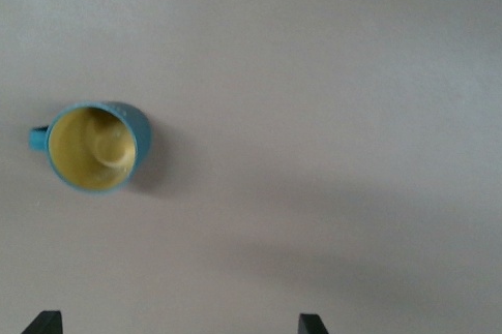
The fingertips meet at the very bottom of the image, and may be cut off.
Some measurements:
<question>What's the lateral misalignment of the cup relative to the jaws? In inches, please. Tell me briefly.</question>
<answer>For the cup: 4.5 inches to the left.</answer>
<question>Quick one: in the hand's frame, is the cup up or down from the tool line, and how far? In inches, please. Answer in a sentence.</question>
<answer>Go 2.5 inches up.</answer>
<question>how far ahead along the gripper direction is the cup
In inches, please. Tell me briefly.</question>
<answer>Roughly 11.7 inches ahead of the tips.</answer>
